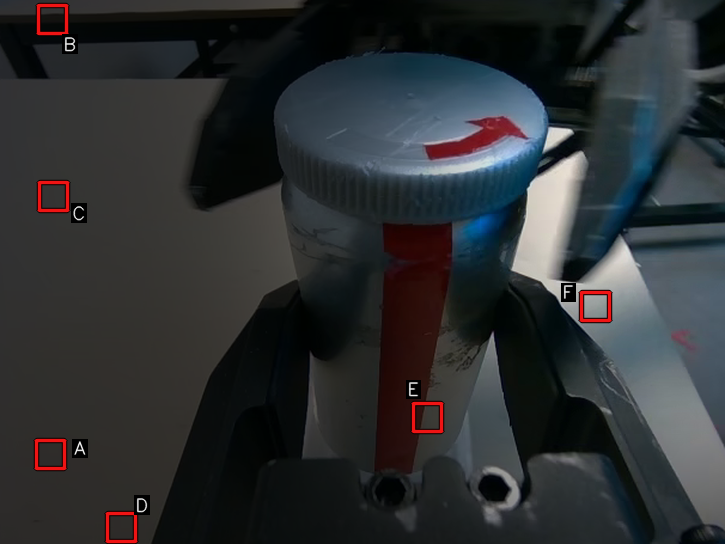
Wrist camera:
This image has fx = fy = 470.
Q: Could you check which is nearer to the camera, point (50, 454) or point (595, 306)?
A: Point (50, 454)
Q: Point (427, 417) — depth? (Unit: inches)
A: ~4.8 inches
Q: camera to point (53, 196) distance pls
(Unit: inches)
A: ~16.1 inches
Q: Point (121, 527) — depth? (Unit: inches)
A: ~8.1 inches
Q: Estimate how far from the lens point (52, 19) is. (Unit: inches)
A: ~43.5 inches
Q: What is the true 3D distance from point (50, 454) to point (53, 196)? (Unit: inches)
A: ~10.3 inches
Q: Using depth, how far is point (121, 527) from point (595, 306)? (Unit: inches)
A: ~11.5 inches
